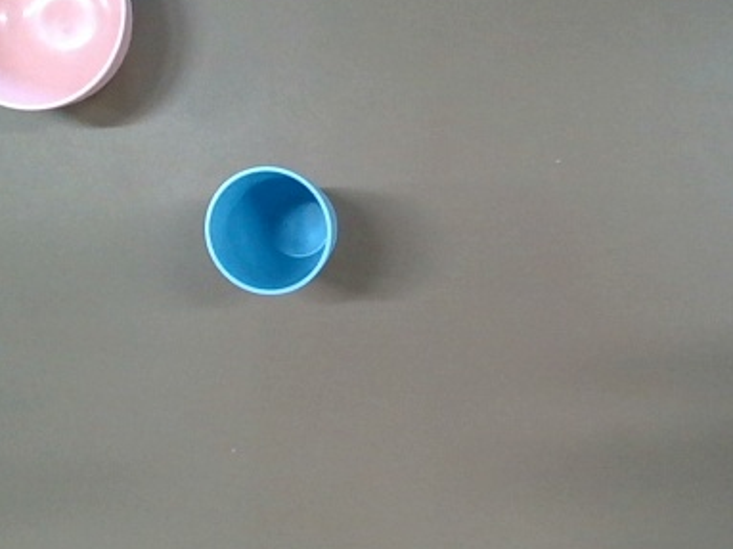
Prompt: So how far away from us is the spot at [278, 163] in this picture, in cm? Digits only.
Response: 56.5

Prompt: Give me the range from the camera to the pink bowl at [25, 4]. In cm, please. Digits only.
Response: 55.4

Prompt: How far back from the lens is the empty cup at [270, 232], in cm? Digits only.
Response: 56.5

Prompt: Let me know the depth of the spot at [161, 523]. In cm, please. Digits only.
Response: 60.4

